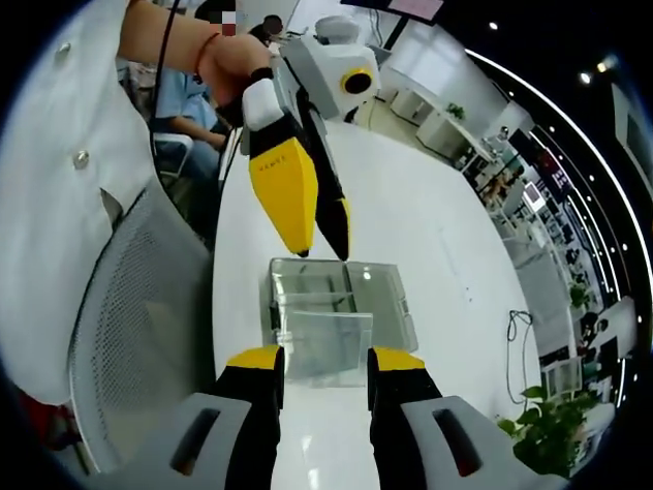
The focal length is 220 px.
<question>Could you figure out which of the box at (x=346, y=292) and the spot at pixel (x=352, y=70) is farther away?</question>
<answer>I'd go with the box at (x=346, y=292).</answer>
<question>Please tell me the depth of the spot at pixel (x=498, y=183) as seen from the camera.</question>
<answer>I'd say 288.7 cm.</answer>
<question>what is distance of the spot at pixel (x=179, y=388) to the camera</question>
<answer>It's about 16.6 cm away.</answer>
